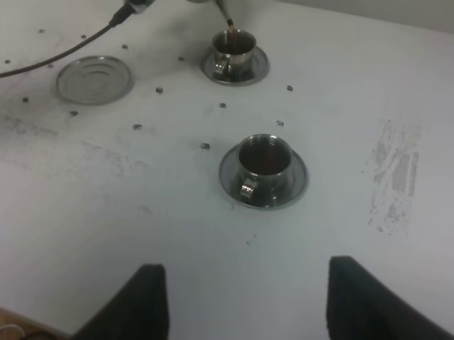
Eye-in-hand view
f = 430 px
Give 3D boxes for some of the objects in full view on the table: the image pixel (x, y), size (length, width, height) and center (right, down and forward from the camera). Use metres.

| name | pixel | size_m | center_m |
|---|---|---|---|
| metal saucer | [230, 181] | [0.096, 0.070, 0.015] | [0.039, 0.009, 0.455] |

